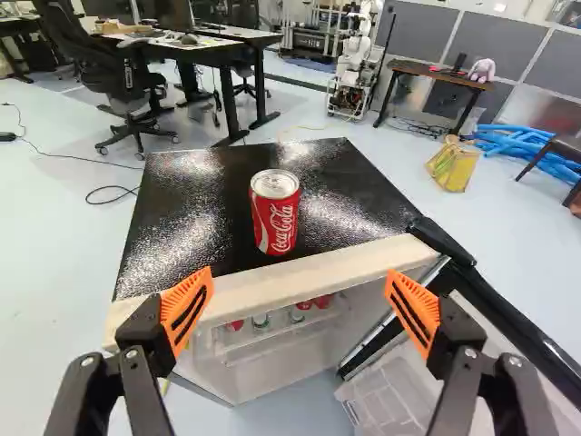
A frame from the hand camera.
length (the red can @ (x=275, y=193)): 4.4 inches
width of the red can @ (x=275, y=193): 2.1 inches
